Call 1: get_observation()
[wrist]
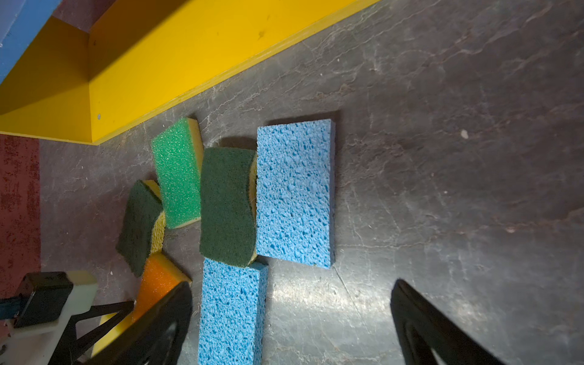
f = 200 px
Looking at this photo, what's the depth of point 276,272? About 0.210 m from the camera.
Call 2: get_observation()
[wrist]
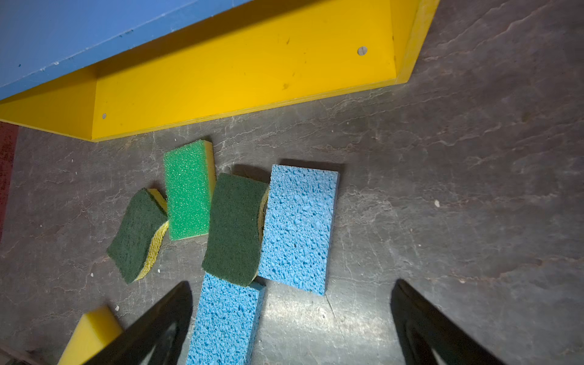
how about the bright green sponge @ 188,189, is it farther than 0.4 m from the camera nope
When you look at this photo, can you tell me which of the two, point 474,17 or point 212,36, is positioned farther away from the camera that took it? The farther one is point 212,36.
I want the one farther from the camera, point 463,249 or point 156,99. It would be point 156,99.
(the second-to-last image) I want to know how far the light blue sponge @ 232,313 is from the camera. About 0.214 m.
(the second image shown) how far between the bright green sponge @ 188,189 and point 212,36 Roughly 0.205 m.
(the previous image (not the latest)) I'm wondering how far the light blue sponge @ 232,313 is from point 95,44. Approximately 0.478 m.
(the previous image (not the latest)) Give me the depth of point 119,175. 0.347 m or so.
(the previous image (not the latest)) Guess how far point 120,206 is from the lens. Around 0.344 m.
